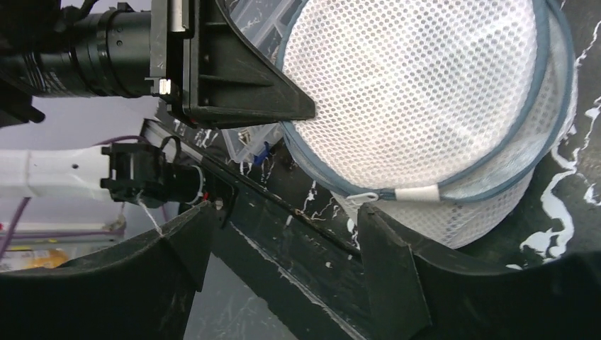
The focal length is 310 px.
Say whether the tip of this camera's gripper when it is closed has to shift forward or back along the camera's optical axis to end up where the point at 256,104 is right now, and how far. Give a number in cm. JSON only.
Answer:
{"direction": "forward", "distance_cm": 6.1}

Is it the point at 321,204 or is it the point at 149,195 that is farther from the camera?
the point at 149,195

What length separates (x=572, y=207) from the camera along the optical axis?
21.2cm

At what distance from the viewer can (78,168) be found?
0.386 meters

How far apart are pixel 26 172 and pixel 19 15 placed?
27.9 cm

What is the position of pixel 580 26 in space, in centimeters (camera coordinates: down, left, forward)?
(-10.7, -20.5, 22.3)

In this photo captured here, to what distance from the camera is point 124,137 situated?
26.86 inches

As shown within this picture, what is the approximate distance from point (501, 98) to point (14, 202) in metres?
0.771

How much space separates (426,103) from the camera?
0.605 feet

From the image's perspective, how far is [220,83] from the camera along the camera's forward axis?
0.207m

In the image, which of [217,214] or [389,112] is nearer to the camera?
[389,112]

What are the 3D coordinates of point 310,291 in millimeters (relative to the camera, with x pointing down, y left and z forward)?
(133, -11, 345)

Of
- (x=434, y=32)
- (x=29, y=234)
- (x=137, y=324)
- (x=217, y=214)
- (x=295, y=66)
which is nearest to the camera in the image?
(x=137, y=324)

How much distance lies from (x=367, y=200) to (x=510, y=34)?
121 millimetres

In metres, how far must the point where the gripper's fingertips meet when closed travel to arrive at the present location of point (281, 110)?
0.086

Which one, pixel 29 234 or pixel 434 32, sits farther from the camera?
pixel 29 234

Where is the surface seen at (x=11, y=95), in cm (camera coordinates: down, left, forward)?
(-5.3, 20.0, 21.0)

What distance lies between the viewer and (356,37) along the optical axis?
0.203 metres

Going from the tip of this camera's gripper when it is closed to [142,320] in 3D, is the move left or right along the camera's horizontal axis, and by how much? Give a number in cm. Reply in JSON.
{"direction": "left", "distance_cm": 3.3}

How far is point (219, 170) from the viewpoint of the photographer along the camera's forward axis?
0.501m

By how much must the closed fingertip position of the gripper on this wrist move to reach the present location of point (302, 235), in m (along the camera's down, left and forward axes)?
(0.057, -0.009, 0.219)

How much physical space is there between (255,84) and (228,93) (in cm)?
1.9

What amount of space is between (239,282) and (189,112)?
0.982ft

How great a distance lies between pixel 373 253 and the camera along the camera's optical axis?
0.385ft

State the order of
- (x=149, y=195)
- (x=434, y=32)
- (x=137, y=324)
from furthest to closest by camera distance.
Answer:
(x=149, y=195) > (x=434, y=32) > (x=137, y=324)

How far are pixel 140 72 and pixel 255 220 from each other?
0.263 m

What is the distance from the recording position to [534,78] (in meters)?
0.158
